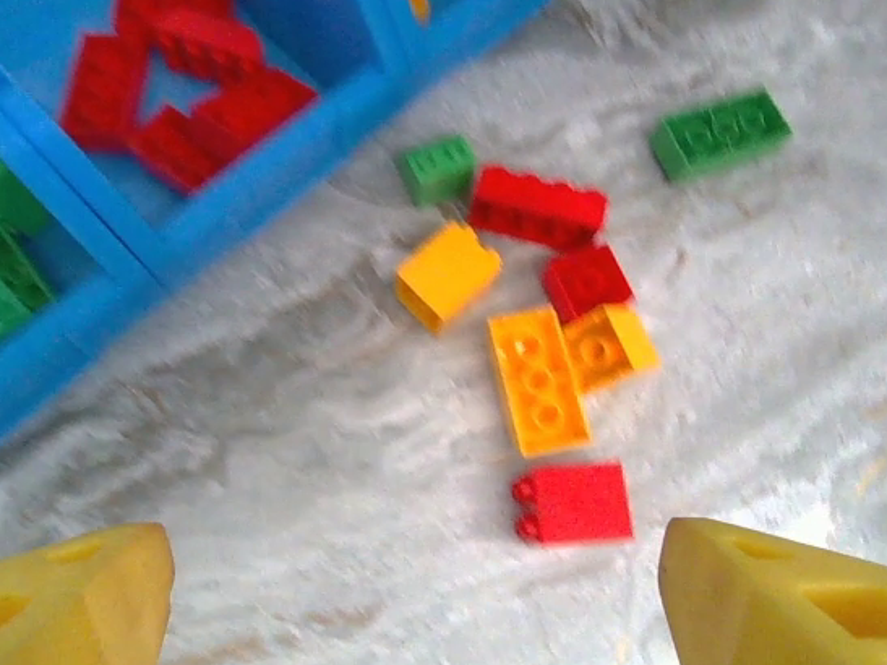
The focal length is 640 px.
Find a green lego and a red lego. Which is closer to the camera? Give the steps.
Green lego: at (707, 138), depth ≈ 33.2 cm
Red lego: at (574, 503), depth ≈ 26.0 cm
Compare the depths: 26.0 < 33.2
Closer: red lego
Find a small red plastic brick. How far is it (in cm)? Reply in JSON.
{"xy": [109, 77], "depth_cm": 33.6}
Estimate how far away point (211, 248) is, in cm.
29.1
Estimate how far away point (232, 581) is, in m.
0.277
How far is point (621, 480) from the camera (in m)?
0.263
